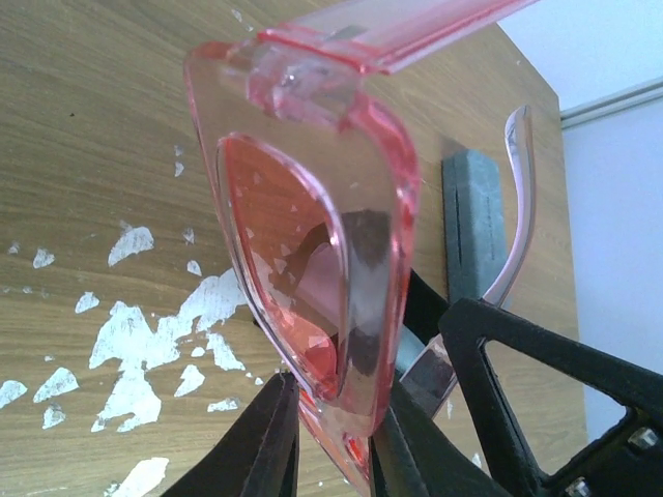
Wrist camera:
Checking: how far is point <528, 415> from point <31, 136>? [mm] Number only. 550
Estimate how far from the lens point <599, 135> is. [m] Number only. 0.751
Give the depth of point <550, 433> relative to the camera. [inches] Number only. 20.8
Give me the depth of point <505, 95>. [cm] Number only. 57.3
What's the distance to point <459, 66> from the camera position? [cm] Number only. 49.0
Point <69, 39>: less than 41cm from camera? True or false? true
